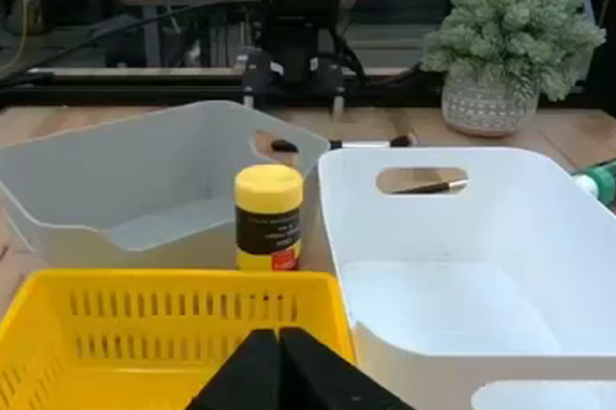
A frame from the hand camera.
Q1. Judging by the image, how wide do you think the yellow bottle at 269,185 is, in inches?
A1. Around 1.2 inches.

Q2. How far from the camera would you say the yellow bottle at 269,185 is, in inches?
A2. Around 11.1 inches.

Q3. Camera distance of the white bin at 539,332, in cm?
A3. Around 32.9 centimeters.

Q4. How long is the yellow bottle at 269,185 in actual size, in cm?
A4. Around 5.2 centimeters.

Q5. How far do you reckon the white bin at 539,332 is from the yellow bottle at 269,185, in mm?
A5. Around 182 millimeters.

